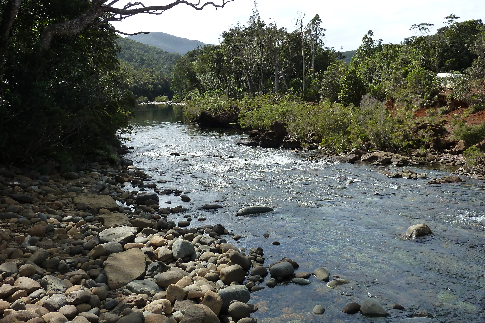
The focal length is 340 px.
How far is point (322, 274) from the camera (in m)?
5.67
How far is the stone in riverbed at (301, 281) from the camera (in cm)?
546.5
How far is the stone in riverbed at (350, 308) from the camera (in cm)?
476.2
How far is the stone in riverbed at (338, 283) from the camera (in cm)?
543.0
